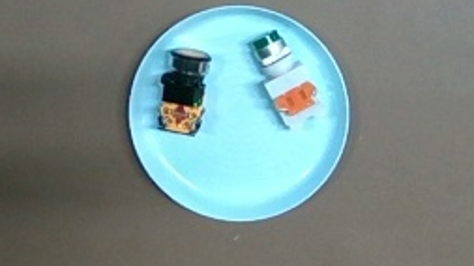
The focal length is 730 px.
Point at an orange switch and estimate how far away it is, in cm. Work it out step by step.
Position in the image: (295, 96)
Edges: (266, 35), (306, 121)
Size in pixels = sqrt((306 - 266)^2 + (121 - 35)^2) = 95 px
Real size: about 7.9 cm
Distance = focal length * real size / size in pixels = 730 * 7.9 / 95 = 60.7 cm
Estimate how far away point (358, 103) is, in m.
0.618
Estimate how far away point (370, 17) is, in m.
0.609
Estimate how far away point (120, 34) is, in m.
0.617
